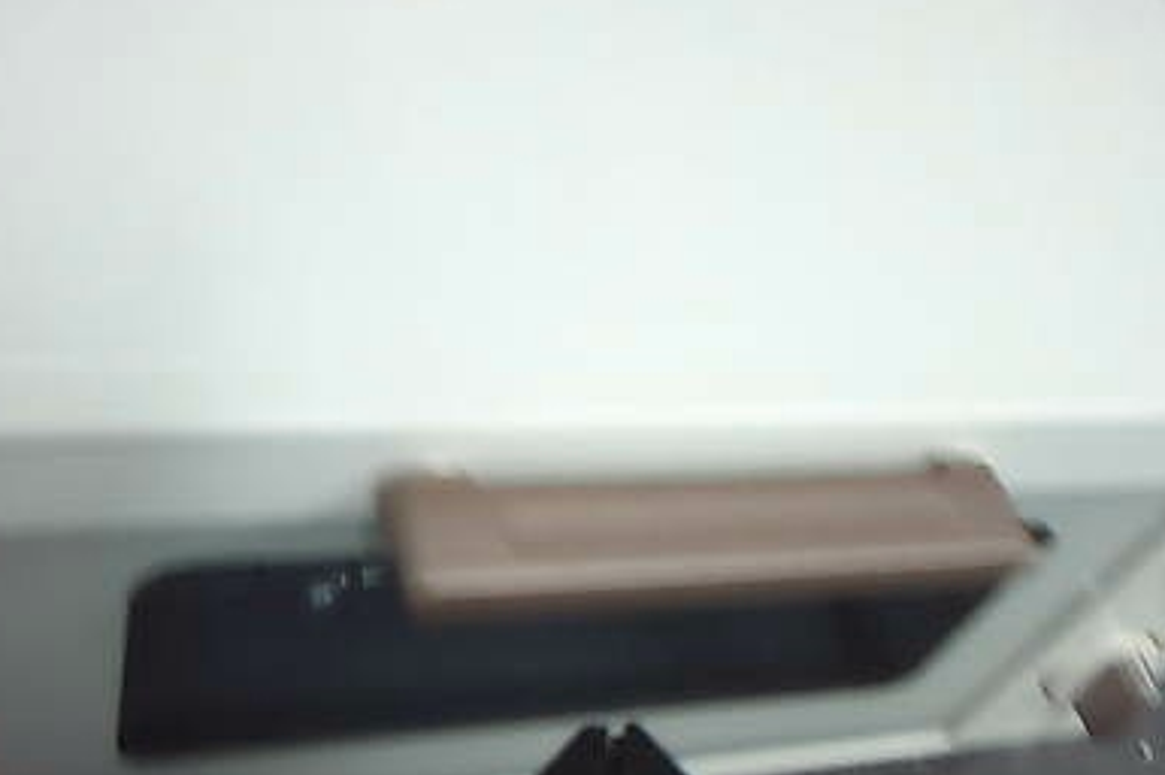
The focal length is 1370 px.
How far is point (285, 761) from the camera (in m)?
0.35
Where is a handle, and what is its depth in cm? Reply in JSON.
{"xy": [488, 552], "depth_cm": 24.1}
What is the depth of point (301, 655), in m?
0.30
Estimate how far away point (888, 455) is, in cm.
28.4
